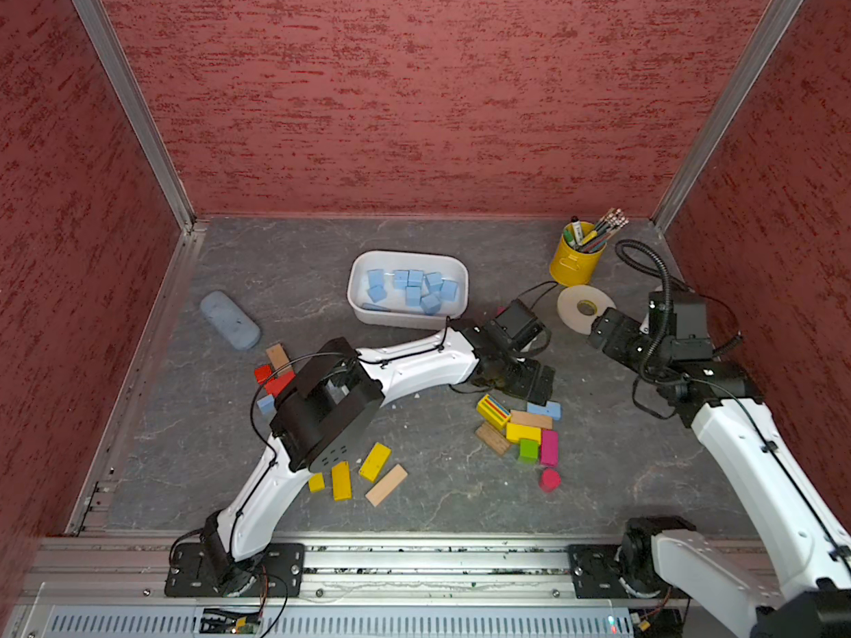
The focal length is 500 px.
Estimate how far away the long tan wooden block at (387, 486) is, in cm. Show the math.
Real size ≈ 8.2 cm
Edge pixels: (369, 505), (405, 468)
Apparent size = sqrt((405 - 369)^2 + (505 - 468)^2) = 52 px
Depth = focal length * real size / apparent size = 500 * 8.2 / 52 = 78.8 cm
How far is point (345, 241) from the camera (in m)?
1.193
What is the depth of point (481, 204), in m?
1.229
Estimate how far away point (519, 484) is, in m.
0.842
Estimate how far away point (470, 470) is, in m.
0.858
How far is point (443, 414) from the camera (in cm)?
92.0
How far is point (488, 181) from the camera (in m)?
1.166
